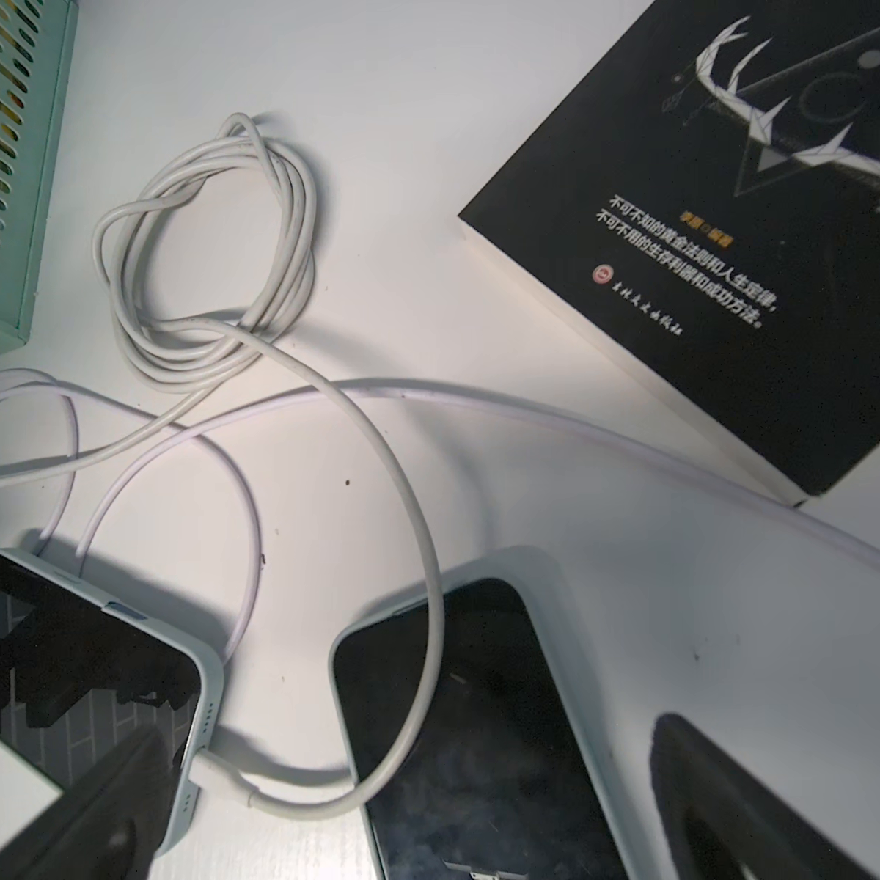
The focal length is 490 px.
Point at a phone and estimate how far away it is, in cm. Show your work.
Position in the image: (74, 670)
Edge pixels: (43, 775), (133, 607)
Span in the image = sqrt((133 - 43)^2 + (775 - 607)^2) = 191 px
Real span: about 7.4 cm
Distance from the camera = focal length * real span / span in the image = 490 * 7.4 / 191 = 19.0 cm
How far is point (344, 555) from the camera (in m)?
0.191
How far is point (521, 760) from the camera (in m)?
0.145
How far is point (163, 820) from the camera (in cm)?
9.3
